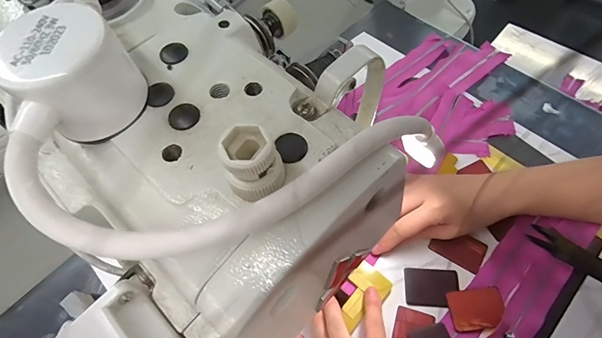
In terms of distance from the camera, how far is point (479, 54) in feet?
1.565

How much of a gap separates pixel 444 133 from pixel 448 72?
0.295 ft

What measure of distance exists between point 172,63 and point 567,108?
1.569 feet

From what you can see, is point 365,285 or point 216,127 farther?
point 365,285

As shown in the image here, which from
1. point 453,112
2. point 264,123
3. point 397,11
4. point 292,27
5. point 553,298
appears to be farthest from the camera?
point 397,11

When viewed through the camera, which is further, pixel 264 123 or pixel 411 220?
pixel 411 220

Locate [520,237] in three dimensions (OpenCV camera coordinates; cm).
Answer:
(22.8, 7.1, 36.4)

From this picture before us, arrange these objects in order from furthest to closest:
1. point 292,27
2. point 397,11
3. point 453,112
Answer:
point 397,11
point 453,112
point 292,27

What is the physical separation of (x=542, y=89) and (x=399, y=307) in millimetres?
337

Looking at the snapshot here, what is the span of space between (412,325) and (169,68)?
304mm

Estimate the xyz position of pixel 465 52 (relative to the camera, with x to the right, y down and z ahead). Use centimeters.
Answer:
(22.1, -15.7, 47.2)

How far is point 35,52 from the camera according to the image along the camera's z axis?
0.113m

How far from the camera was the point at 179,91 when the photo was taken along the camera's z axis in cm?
14.5

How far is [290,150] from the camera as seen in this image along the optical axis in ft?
0.423

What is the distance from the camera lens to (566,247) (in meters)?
0.352

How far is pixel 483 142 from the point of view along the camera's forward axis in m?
0.414

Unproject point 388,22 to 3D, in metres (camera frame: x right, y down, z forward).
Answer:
(0.130, -0.219, 0.525)

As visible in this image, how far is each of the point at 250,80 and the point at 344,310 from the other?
265 mm

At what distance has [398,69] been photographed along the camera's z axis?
484 millimetres

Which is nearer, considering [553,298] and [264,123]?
[264,123]

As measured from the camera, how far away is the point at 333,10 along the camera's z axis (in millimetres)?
578

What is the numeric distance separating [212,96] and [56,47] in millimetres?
53

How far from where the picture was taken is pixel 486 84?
1.502 feet
